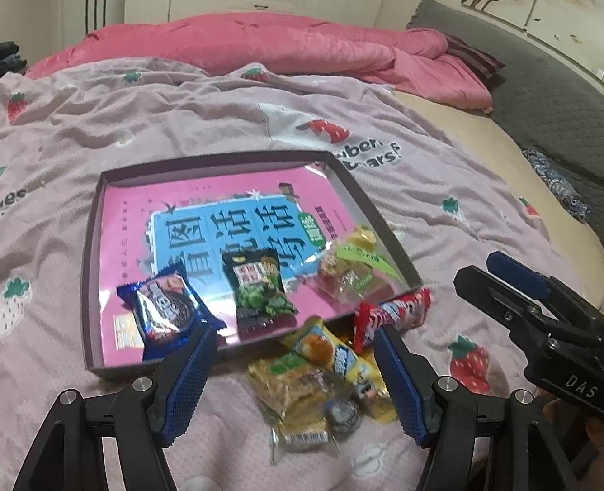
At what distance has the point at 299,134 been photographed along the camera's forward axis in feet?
1.407

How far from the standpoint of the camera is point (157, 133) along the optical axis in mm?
356

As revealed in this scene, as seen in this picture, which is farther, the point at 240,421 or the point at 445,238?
the point at 445,238

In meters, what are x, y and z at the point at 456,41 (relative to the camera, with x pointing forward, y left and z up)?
(1.156, -0.939, 1.245)

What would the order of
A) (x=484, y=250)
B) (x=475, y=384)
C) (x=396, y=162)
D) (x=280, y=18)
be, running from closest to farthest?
(x=475, y=384)
(x=484, y=250)
(x=396, y=162)
(x=280, y=18)

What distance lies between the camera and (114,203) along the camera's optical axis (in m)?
0.263

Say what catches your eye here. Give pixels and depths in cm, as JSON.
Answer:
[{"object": "green label", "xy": [368, 256], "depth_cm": 26.3}, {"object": "shallow dark tray", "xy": [213, 158], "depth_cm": 32.1}, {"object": "pink strawberry-print blanket", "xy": [77, 135], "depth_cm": 29.6}, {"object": "rumpled pink duvet", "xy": [258, 44], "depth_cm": 59.1}, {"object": "blue cookie packet", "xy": [164, 307], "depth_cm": 19.2}, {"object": "green pea packet", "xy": [258, 293], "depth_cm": 22.3}]

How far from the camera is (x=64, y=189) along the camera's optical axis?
0.252 meters

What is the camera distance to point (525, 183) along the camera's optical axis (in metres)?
0.675

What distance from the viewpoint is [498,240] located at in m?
0.392

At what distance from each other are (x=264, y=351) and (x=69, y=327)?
0.581ft

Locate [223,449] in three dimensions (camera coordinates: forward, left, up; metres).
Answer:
(0.157, 0.057, -0.147)

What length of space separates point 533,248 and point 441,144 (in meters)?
0.290

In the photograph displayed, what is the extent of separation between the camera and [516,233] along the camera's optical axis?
15.98 inches

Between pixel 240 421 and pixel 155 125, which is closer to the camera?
pixel 240 421

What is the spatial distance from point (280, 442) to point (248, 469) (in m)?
0.033

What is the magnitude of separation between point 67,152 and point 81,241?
181 millimetres

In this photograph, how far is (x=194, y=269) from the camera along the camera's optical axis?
0.246 metres
